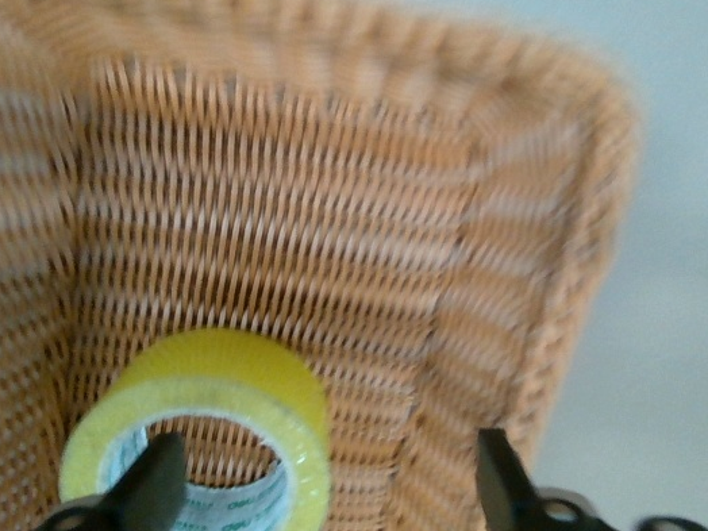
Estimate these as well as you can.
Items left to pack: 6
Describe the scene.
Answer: A roll of yellow tape sits inside a brown woven basket. Two dark gripper fingers reach in from the bottom edge, and a pale bluish-grey surface shows on the right. The image is somewhat blurry.
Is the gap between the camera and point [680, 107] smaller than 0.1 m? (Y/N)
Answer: N
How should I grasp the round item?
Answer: Grip it across the ring's rim.
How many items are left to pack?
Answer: There are 6 items left to pack.
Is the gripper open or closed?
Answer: The gripper is open, with its fingers spread apart.
